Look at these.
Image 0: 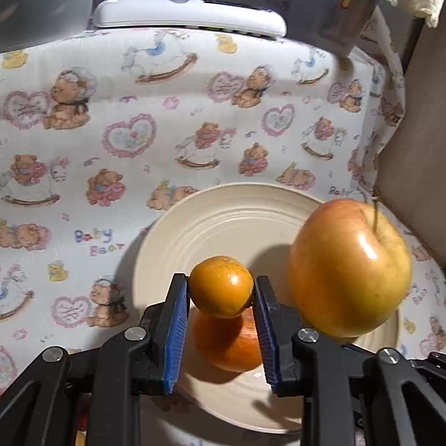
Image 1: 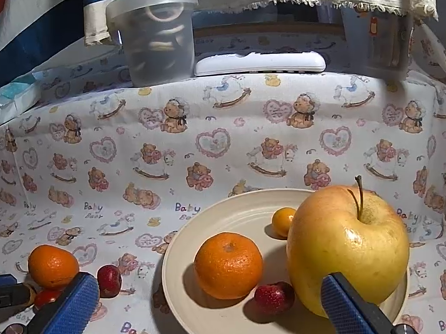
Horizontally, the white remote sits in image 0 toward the left.
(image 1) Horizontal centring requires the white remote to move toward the left.
